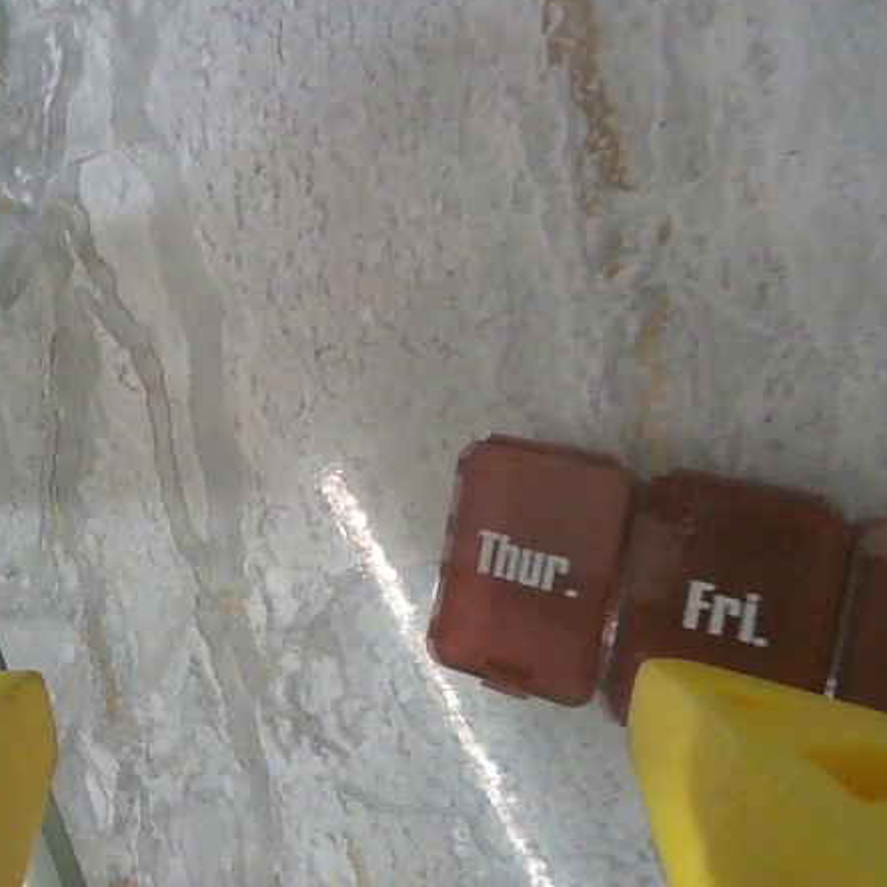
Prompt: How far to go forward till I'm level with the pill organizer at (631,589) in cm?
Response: Approximately 3 cm.

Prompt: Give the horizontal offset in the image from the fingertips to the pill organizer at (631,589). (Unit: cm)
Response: Right: 4 cm.

